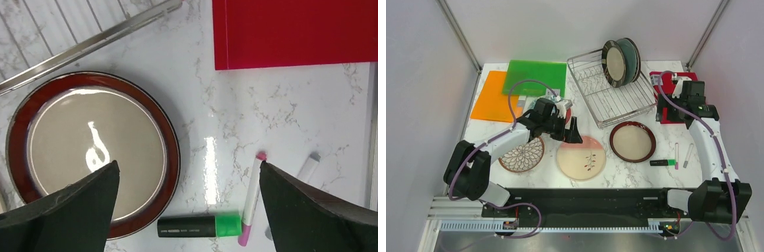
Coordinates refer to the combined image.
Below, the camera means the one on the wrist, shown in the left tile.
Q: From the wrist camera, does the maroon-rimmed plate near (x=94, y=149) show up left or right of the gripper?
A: left
